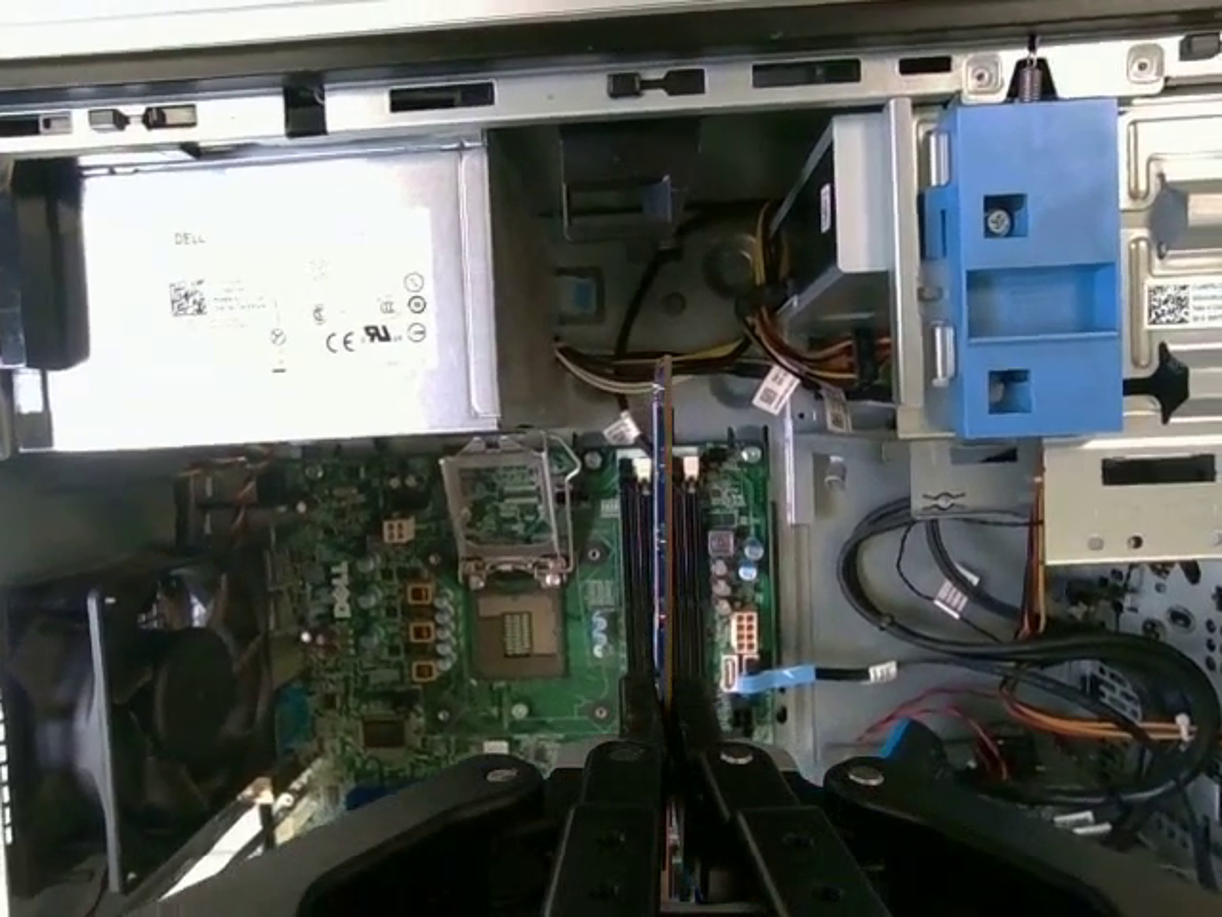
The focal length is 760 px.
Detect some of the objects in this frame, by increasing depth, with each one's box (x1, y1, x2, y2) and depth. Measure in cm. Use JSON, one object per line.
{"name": "blue plastic bracket", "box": [924, 99, 1123, 439], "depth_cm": 18.6}
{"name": "black cooling fan", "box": [4, 562, 273, 894], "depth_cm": 23.4}
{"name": "black cable bundle", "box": [924, 520, 1022, 623], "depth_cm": 32.1}
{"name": "black cable bundle", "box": [838, 501, 1222, 808], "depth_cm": 32.5}
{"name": "green motherboard", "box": [277, 436, 777, 806], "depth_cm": 35.2}

